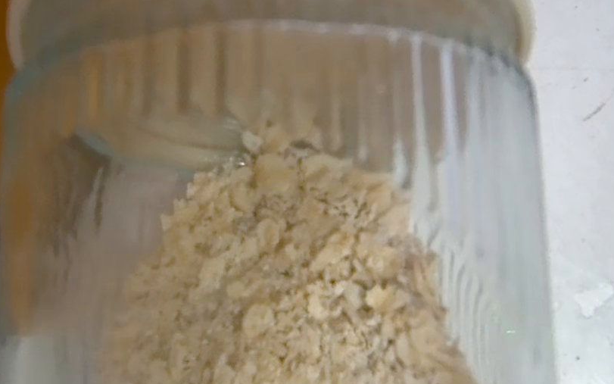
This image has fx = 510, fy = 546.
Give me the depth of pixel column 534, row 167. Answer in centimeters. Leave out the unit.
13.2
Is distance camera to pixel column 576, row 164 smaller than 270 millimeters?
yes
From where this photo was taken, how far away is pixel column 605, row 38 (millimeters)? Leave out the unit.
137
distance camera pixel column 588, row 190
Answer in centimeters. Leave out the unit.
13.0
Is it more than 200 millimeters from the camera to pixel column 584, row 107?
no
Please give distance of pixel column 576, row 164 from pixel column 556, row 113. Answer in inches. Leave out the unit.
0.5
